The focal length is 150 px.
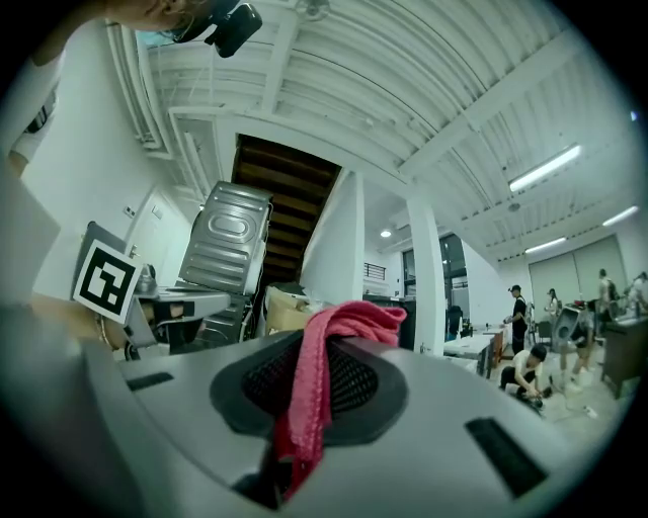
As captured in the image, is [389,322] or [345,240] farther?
[345,240]

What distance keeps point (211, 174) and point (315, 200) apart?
5.418 feet

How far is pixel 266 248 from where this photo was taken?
2.38m

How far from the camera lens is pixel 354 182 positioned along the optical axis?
161.0cm

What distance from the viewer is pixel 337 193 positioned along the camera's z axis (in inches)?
80.38

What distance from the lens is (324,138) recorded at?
1256 mm

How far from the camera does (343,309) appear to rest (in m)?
0.10

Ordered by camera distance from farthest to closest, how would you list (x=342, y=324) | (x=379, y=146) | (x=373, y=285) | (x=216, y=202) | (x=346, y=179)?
(x=373, y=285)
(x=346, y=179)
(x=379, y=146)
(x=216, y=202)
(x=342, y=324)

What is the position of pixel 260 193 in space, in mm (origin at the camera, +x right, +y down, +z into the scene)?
(-451, -531, 1161)

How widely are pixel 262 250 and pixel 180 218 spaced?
9.089ft

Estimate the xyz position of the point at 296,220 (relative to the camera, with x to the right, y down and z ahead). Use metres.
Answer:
(-0.286, -0.558, 2.170)

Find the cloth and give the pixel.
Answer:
[312,390]

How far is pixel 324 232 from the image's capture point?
2220mm

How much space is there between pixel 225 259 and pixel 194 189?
219.9 centimetres

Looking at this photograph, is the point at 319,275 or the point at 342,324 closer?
the point at 342,324

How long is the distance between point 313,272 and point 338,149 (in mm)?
1635

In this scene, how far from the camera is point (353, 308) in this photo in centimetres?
10.6

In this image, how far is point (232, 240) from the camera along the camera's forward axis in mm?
1003
